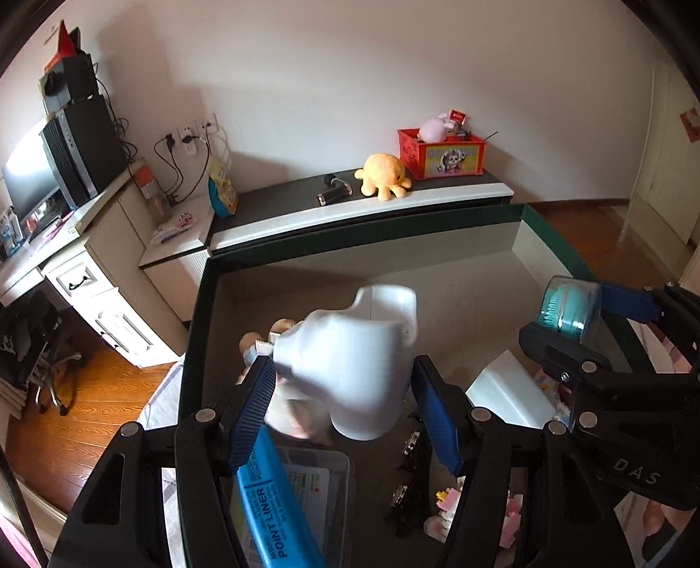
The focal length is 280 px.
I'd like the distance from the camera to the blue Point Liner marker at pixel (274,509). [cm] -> 8.3 centimeters
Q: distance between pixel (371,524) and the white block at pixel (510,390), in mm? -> 100 millimeters
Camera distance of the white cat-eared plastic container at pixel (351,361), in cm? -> 9.2 centimeters
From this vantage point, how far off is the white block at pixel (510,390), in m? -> 0.115 meters
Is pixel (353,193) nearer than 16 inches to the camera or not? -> no
